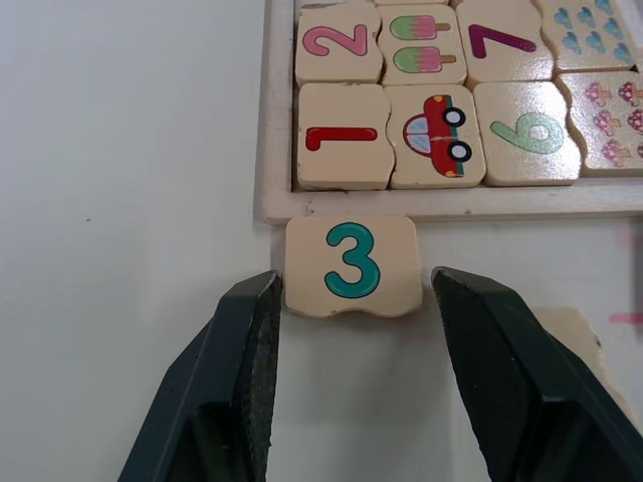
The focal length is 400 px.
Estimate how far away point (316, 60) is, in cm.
12.7
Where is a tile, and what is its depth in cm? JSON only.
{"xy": [349, 263], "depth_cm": 10.3}
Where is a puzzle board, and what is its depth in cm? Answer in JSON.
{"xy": [595, 196], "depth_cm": 11.0}
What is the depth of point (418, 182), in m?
0.111
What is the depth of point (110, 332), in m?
0.102
